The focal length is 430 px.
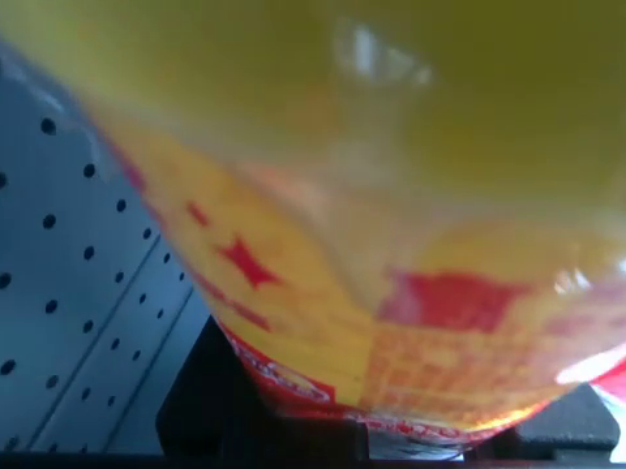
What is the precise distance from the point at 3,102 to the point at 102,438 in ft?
0.53

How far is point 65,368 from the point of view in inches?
7.03

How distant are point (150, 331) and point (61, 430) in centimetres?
6.1

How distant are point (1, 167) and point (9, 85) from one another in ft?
0.08

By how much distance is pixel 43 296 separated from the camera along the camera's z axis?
161mm

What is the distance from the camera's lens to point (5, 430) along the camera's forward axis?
157 millimetres

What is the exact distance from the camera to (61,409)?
181 mm

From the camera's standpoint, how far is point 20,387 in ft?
0.52

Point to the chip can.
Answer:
(433, 235)

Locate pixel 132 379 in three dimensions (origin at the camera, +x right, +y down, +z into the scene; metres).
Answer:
(-0.095, 0.076, 0.225)

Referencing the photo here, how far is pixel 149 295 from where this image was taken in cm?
22.4

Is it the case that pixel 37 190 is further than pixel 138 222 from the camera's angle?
No

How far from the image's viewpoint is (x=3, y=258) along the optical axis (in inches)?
5.62

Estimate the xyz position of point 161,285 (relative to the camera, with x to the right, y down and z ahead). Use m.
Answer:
(-0.082, 0.028, 0.232)

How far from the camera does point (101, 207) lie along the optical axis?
0.588ft

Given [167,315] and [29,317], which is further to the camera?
[167,315]

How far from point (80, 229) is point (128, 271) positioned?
3.9 cm
